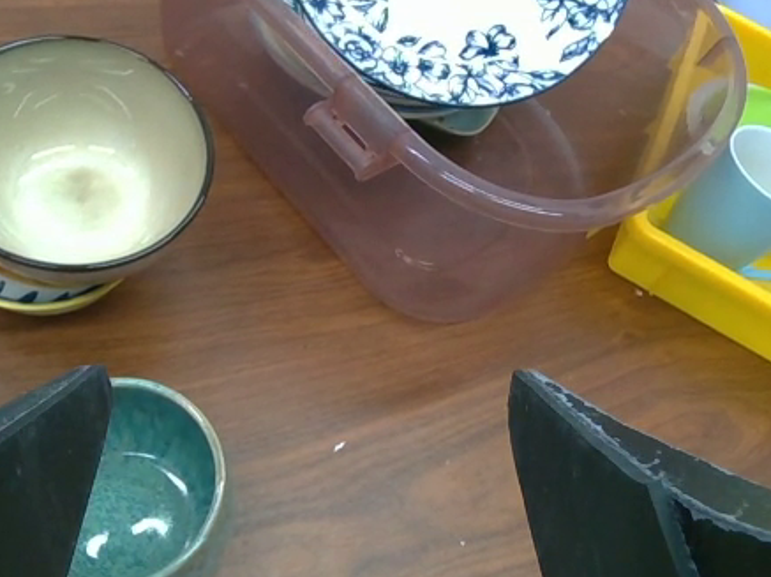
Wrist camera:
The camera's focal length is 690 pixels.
If the left and right halves of the photo were swapped, would the teal mug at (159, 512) end up in the right half?
Yes

Which way should the teal mug slide to reach the nearer side edge of the photo, right or left?
Left

